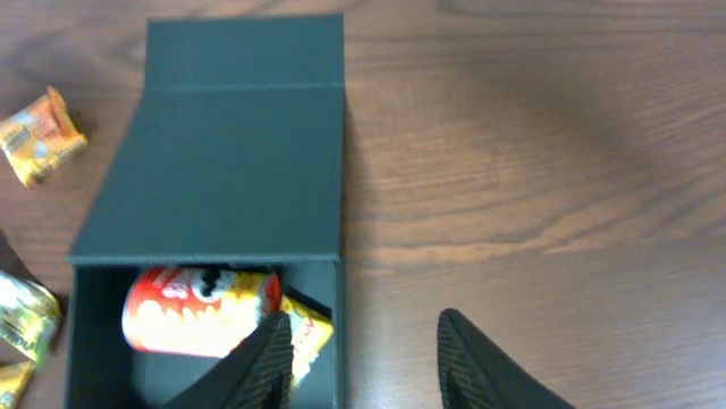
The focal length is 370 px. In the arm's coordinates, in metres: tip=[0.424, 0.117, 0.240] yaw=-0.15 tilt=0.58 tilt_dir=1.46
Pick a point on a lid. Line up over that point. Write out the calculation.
Lid: at (220, 193)
Where the gripper would land: (368, 281)
Offset right in the image ≈ -0.118 m
Offset up in the image ≈ 0.071 m
Image right, in the arm's axes = (cos(yaw), sin(yaw)) = (cos(-0.15), sin(-0.15)) = (0.989, -0.149)
Image up, in the arm's axes = (-sin(yaw), cos(yaw)) = (0.149, 0.989)
Move = offset right × image right + offset up × image up = -0.118 × (0.989, -0.149) + 0.071 × (0.149, 0.989) = (-0.106, 0.088) m
Goal = tip + move = (0.424, 0.117) + (-0.106, 0.088) = (0.318, 0.205) m
Distance to move = √((-0.106)² + 0.088²) = 0.138 m
Lined up to begin with (within 0.02 m)? 0.138 ≥ 0.02, so no
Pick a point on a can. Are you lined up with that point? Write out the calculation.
Can: at (195, 308)
Where the gripper would land: (368, 281)
Offset right in the image ≈ -0.127 m
Offset up in the image ≈ -0.017 m
Image right, in the arm's axes = (cos(yaw), sin(yaw)) = (cos(-0.15), sin(-0.15)) = (0.989, -0.149)
Image up, in the arm's axes = (-sin(yaw), cos(yaw)) = (0.149, 0.989)
Move = offset right × image right + offset up × image up = -0.127 × (0.989, -0.149) + (-0.017) × (0.149, 0.989) = (-0.128, 0.002) m
Goal = tip + move = (0.424, 0.117) + (-0.128, 0.002) = (0.296, 0.119) m
Distance to move = √((-0.128)² + 0.002²) = 0.128 m
Lined up (within 0.02 m)? 0.128 ≥ 0.02, so no
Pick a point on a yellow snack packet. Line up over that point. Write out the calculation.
Yellow snack packet: at (41, 138)
Where the gripper would land: (368, 281)
Offset right in the image ≈ -0.297 m
Offset up in the image ≈ 0.126 m
Image right, in the arm's axes = (cos(yaw), sin(yaw)) = (cos(-0.15), sin(-0.15)) = (0.989, -0.149)
Image up, in the arm's axes = (-sin(yaw), cos(yaw)) = (0.149, 0.989)
Move = offset right × image right + offset up × image up = -0.297 × (0.989, -0.149) + 0.126 × (0.149, 0.989) = (-0.275, 0.169) m
Goal = tip + move = (0.424, 0.117) + (-0.275, 0.169) = (0.149, 0.286) m
Distance to move = √((-0.275)² + 0.169²) = 0.323 m
Lined up to begin with (within 0.02 m)? 0.323 ≥ 0.02, so no
